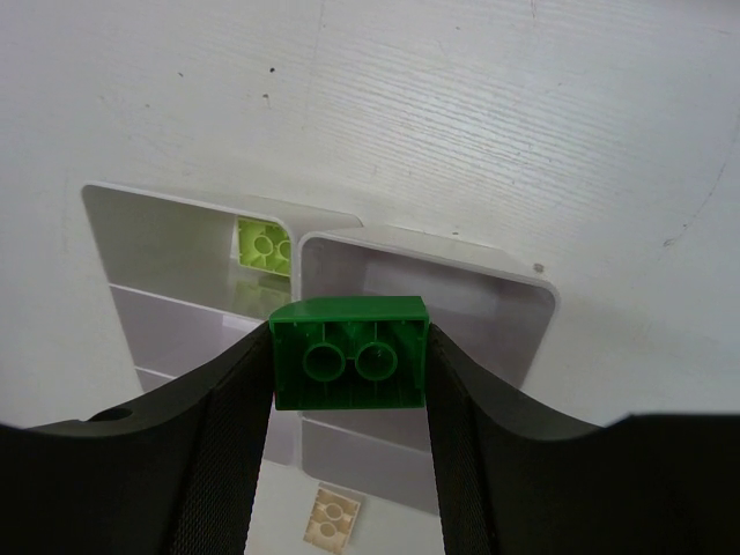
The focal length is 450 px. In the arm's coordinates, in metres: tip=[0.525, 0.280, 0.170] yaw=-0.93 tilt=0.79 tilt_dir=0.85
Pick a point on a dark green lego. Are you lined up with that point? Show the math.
Dark green lego: at (348, 352)
Going straight down, the gripper lands at: (351, 334)
Gap right in the picture ≈ 0.004 m
Gap up in the picture ≈ -0.002 m
Picture right, in the arm's axes = (cos(yaw), sin(yaw)) = (cos(-0.93), sin(-0.93)) = (0.598, -0.802)
Picture up, in the arm's axes = (-sin(yaw), cos(yaw)) = (0.802, 0.598)
Move = gap right × picture right + gap up × picture up = 0.004 × (0.598, -0.802) + (-0.002) × (0.802, 0.598) = (0.001, -0.004) m
Target = tip + move = (0.525, 0.280) + (0.001, -0.004) = (0.526, 0.276) m
Distance to move = √(0.001² + (-0.004)²) = 0.004 m
Lined up (within 0.02 m)? 0.004 < 0.02, so yes
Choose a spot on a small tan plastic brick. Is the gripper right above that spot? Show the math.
Small tan plastic brick: at (335, 511)
Going straight down, the gripper lands at: (351, 334)
Gap right in the picture ≈ -0.046 m
Gap up in the picture ≈ -0.159 m
Picture right, in the arm's axes = (cos(yaw), sin(yaw)) = (cos(-0.93), sin(-0.93)) = (0.598, -0.802)
Picture up, in the arm's axes = (-sin(yaw), cos(yaw)) = (0.802, 0.598)
Move = gap right × picture right + gap up × picture up = -0.046 × (0.598, -0.802) + (-0.159) × (0.802, 0.598) = (-0.155, -0.058) m
Target = tip + move = (0.525, 0.280) + (-0.155, -0.058) = (0.370, 0.222) m
Distance to move = √((-0.155)² + (-0.058)²) = 0.165 m
Lined up (within 0.02 m)? 0.165 ≥ 0.02, so no
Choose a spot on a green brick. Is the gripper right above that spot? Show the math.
Green brick: at (263, 239)
Going straight down, the gripper lands at: (351, 334)
Gap right in the picture ≈ -0.080 m
Gap up in the picture ≈ 0.028 m
Picture right, in the arm's axes = (cos(yaw), sin(yaw)) = (cos(-0.93), sin(-0.93)) = (0.598, -0.802)
Picture up, in the arm's axes = (-sin(yaw), cos(yaw)) = (0.802, 0.598)
Move = gap right × picture right + gap up × picture up = -0.080 × (0.598, -0.802) + 0.028 × (0.802, 0.598) = (-0.025, 0.081) m
Target = tip + move = (0.525, 0.280) + (-0.025, 0.081) = (0.500, 0.361) m
Distance to move = √((-0.025)² + 0.081²) = 0.085 m
Lined up (within 0.02 m)? 0.085 ≥ 0.02, so no
